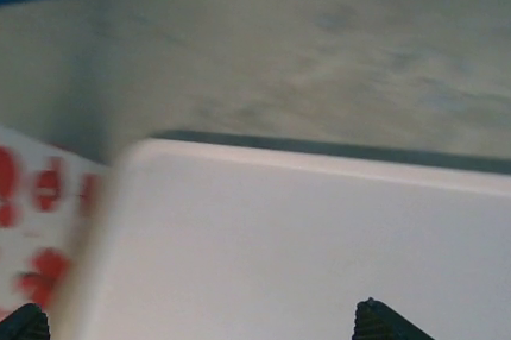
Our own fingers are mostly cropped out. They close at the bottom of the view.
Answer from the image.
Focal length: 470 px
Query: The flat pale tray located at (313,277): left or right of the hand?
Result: Right, judging by the image.
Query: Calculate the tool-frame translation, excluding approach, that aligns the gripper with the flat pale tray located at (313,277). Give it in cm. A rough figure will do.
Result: It's 8cm to the right and 14cm down.
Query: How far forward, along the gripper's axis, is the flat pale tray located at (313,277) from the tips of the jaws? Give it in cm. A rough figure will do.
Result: Approximately 17cm.
